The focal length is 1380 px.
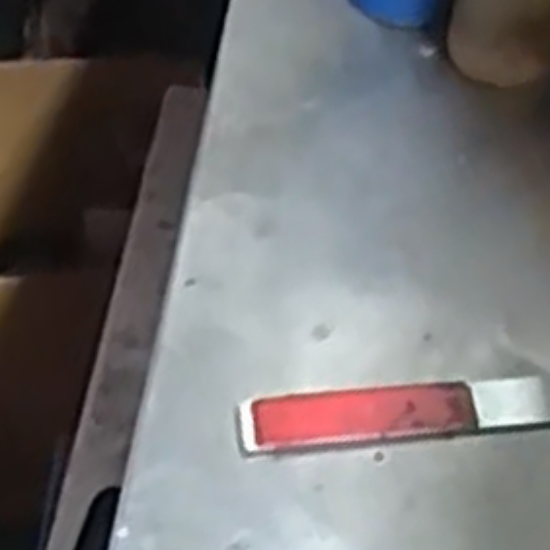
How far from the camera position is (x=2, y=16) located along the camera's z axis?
5.177ft

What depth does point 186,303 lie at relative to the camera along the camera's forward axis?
22.26 inches

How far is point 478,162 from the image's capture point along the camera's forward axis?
626 mm

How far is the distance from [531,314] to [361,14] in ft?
0.70

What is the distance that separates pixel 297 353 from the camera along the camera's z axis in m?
0.54

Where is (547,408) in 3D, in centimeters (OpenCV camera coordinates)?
(10.4, 5.1, 52.8)

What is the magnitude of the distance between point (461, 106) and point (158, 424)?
0.23m

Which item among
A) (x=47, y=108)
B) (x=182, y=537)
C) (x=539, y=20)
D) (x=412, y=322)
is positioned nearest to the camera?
(x=182, y=537)

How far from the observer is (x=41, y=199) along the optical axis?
133.4 cm

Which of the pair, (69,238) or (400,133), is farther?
(69,238)

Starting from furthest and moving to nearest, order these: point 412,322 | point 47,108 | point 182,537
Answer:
1. point 47,108
2. point 412,322
3. point 182,537

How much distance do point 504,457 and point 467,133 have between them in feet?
0.60

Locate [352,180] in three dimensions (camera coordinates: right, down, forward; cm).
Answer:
(3.4, -4.2, 61.1)

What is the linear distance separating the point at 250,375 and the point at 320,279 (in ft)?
0.18

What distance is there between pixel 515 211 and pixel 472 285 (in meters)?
0.06

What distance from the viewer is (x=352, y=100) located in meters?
0.65

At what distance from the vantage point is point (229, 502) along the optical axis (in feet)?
1.65

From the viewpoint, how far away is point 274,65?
0.65m

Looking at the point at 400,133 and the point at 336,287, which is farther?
the point at 400,133

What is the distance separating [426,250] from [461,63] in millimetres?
126

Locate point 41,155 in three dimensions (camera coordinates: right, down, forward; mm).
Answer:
(-215, -112, 1297)

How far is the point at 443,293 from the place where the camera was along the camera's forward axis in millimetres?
562

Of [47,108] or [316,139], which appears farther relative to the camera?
[47,108]
